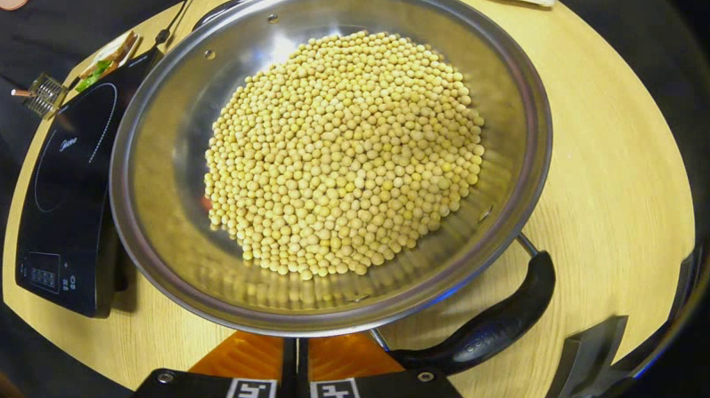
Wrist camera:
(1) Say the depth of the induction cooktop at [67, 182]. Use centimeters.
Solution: 17.6
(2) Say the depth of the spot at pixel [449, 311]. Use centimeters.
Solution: 15.4
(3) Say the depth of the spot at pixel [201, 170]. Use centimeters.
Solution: 19.0
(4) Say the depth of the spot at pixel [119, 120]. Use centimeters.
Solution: 18.9
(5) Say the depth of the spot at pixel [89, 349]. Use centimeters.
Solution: 16.2
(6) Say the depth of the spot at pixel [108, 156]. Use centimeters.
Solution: 17.7
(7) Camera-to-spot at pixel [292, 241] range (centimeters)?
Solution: 16.3
